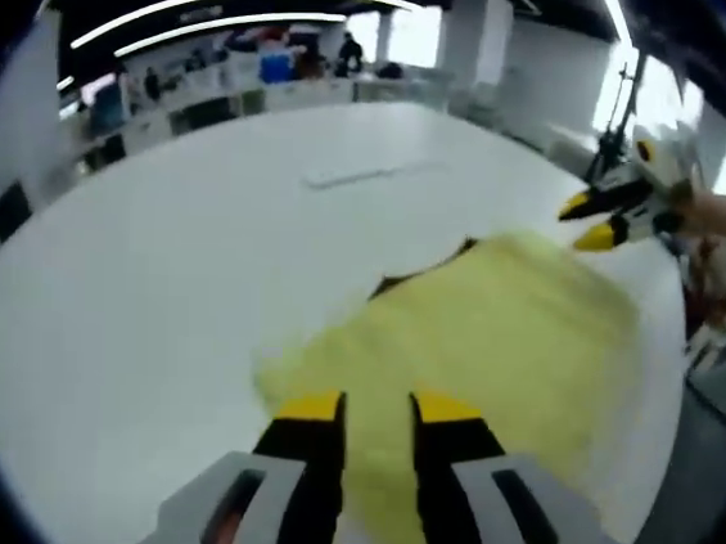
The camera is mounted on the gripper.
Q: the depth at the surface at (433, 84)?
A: Around 2090mm
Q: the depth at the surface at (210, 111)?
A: Around 2190mm
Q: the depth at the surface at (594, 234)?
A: Around 199mm
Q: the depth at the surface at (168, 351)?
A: Around 175mm
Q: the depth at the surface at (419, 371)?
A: Around 178mm
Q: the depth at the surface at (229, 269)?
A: Around 246mm
